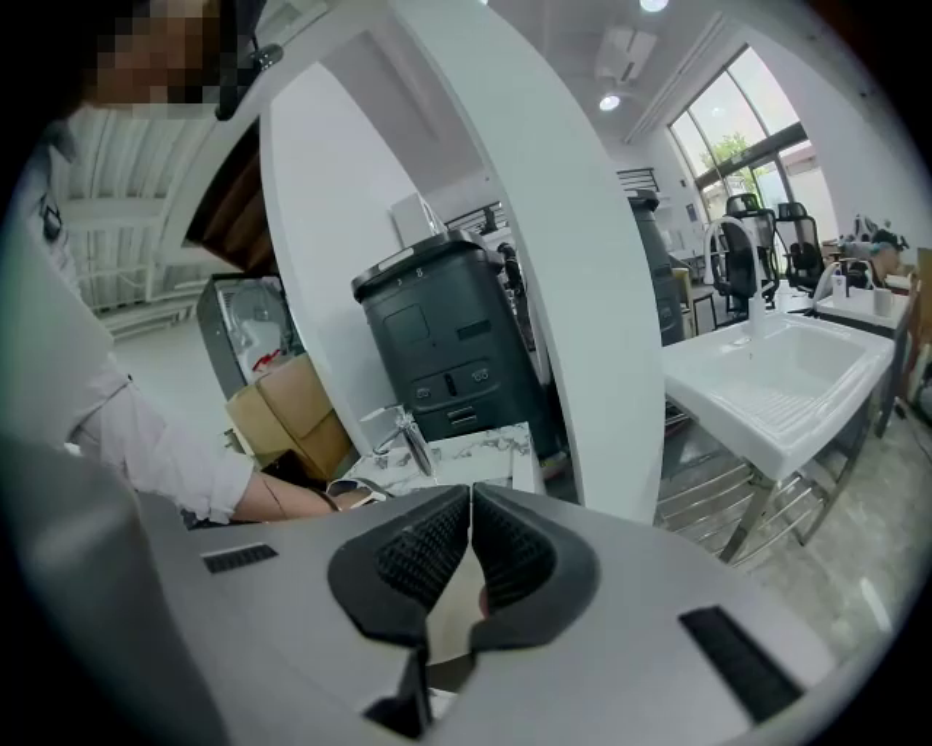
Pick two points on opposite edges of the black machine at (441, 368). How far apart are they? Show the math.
Physical size ≈ 53.5 cm
Opposite edges: (394, 388), (520, 336)
Apparent size = sqrt((520 - 394)^2 + (388 - 336)^2) = 136 px
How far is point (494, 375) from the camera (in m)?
0.776
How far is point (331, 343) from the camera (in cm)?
82.6
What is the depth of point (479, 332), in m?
0.745
